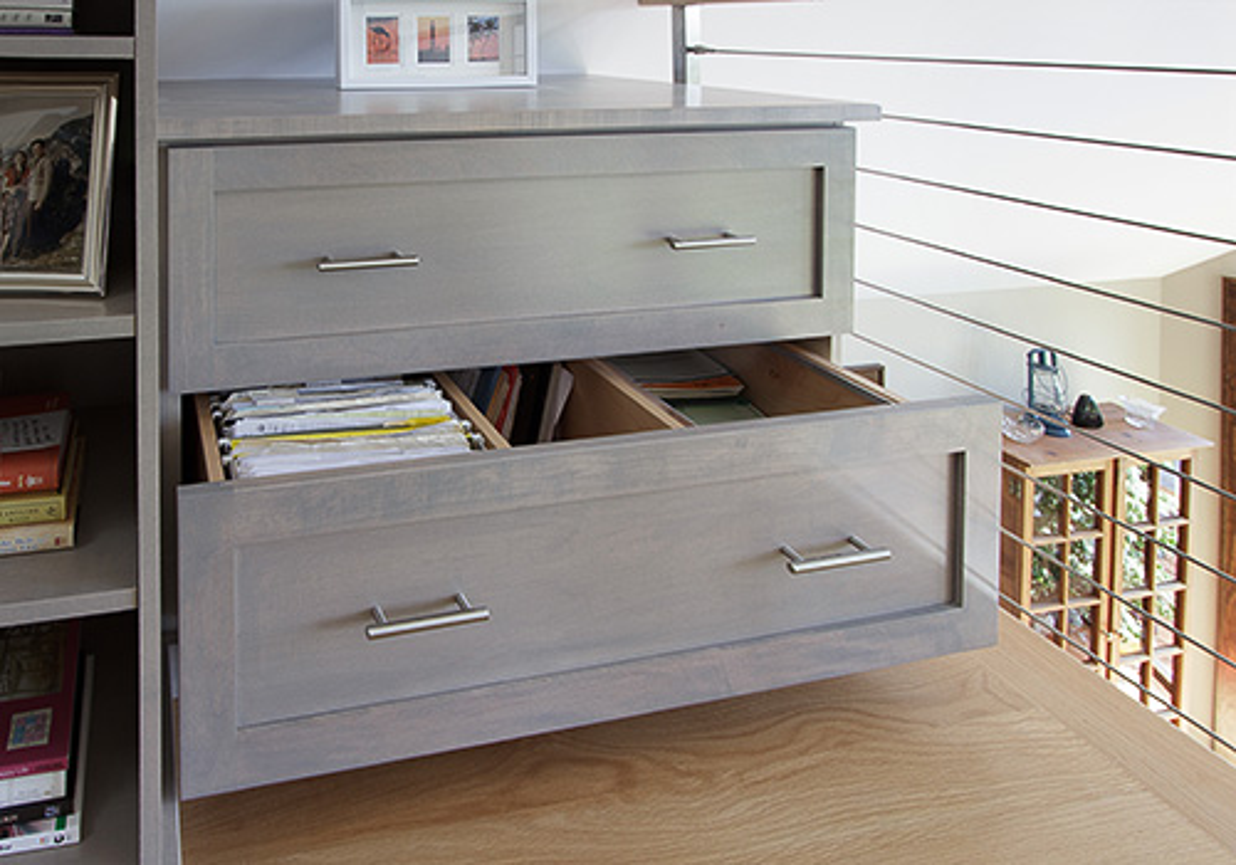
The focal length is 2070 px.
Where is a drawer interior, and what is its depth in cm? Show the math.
Location: (611, 399)
Edges: (196, 433), (883, 389)
Apparent size = √((883 − 196)² + (433 − 389)²) = 688 px
Physical size ≈ 85.1 cm
Depth = focal length × physical size / apparent size = 2070 × 85.1 / 688 = 256.0 cm
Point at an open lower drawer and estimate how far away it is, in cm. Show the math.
Location: (579, 569)
Edges: (186, 651), (994, 488)
Apparent size = √((994 − 186)² + (651 − 488)²) = 824 px
Physical size ≈ 86.1 cm
Depth = focal length × physical size / apparent size = 2070 × 86.1 / 824 = 216.3 cm
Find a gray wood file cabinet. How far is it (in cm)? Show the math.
Location: (574, 510)
Edges: (166, 376), (997, 473)
Apparent size = √((997 − 166)² + (473 − 376)²) = 837 px
Physical size ≈ 90.4 cm
Depth = focal length × physical size / apparent size = 2070 × 90.4 / 837 = 223.6 cm
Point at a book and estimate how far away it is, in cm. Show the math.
Location: (681, 374)
Edges: (611, 362), (740, 384)
Apparent size = √((740 − 611)² + (384 − 362)²) = 131 px
Physical size ≈ 17.0 cm
Depth = focal length × physical size / apparent size = 2070 × 17.0 / 131 = 268.6 cm
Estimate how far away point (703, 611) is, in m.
2.214
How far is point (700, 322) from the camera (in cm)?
243.0
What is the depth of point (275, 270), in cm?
223.9
